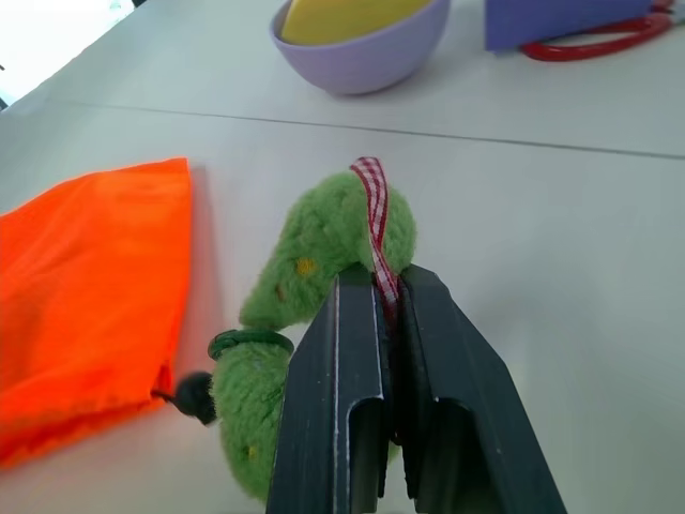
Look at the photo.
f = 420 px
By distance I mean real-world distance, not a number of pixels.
**Compute the norm of the vector from pixel 381,292 to pixel 375,343.**
roughly 2.0 centimetres

**Check whether the distance from the camera to pixel 17,426 exceeds 27 centimetres. Answer yes or no.**
no

**At what distance from the camera does pixel 375,343 appear?**
roughly 6.5 centimetres

